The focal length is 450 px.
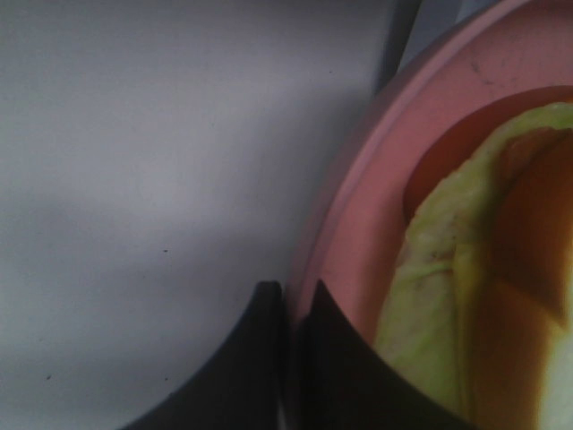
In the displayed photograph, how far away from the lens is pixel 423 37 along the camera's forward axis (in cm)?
22.8

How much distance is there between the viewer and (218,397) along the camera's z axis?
67mm

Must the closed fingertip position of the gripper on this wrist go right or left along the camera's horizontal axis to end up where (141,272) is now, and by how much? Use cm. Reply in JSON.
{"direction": "left", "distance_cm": 6.6}

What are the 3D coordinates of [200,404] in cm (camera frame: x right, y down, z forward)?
(-1.2, 3.0, 6.5)

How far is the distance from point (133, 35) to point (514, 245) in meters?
0.161

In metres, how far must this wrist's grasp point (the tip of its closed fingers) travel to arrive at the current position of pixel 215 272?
0.111

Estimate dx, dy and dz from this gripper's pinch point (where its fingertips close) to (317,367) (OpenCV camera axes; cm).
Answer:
(0.5, -0.1, -4.1)

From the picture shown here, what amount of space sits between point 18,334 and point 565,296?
194 mm

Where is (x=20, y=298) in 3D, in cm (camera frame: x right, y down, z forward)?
(-10.7, 4.1, 18.2)

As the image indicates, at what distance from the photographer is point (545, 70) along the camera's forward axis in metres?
0.134

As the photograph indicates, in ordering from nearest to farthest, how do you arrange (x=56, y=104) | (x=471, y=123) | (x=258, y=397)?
1. (x=258, y=397)
2. (x=471, y=123)
3. (x=56, y=104)

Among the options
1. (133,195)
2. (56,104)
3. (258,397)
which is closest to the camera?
(258,397)

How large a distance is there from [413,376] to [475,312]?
0.026m

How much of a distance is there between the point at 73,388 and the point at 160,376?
0.127ft

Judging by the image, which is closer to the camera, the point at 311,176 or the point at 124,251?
the point at 124,251

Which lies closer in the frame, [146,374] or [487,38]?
[487,38]

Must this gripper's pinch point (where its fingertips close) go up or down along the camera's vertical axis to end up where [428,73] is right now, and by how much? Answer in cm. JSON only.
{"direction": "up", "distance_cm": 5.9}

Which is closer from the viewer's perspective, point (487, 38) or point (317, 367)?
point (317, 367)

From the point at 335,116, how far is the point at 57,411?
0.637 feet

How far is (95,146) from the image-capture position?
18.6 centimetres

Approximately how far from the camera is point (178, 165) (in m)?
0.206

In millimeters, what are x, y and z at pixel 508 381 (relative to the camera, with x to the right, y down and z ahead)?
(56, 46, 114)

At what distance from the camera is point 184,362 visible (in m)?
0.226

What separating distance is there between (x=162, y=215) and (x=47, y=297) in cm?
5.7

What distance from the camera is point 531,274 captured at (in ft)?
0.374

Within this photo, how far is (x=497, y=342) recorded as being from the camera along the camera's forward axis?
118mm

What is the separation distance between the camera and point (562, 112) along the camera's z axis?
0.433ft
